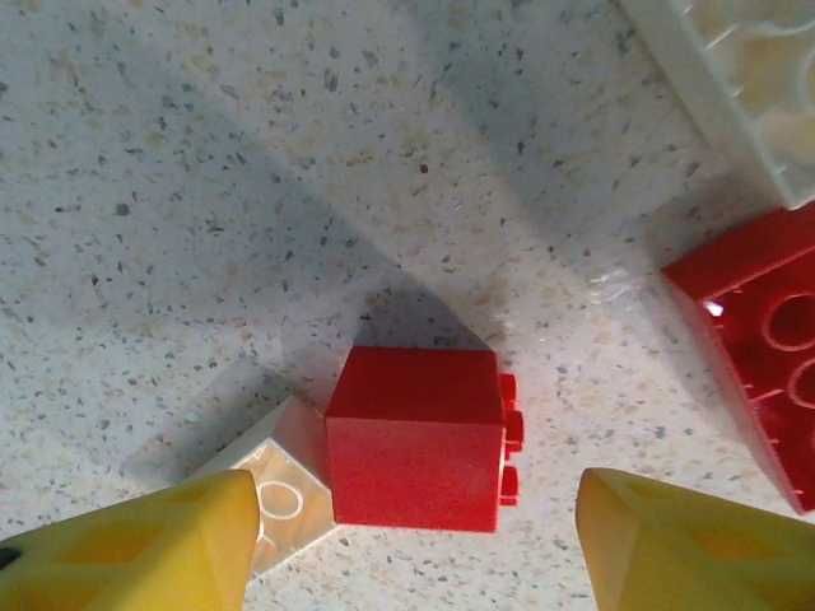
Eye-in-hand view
| the small red block lego at (414, 439) measured width | 3.8 cm |
| the larger cream lego at (739, 89) depth value | 8.3 cm |
| depth order the small red block lego at (414, 439) vs the small cream lego at (280, 490) - farther | The small cream lego |
| the flat red studded lego at (764, 357) depth from viewpoint | 10.4 cm |
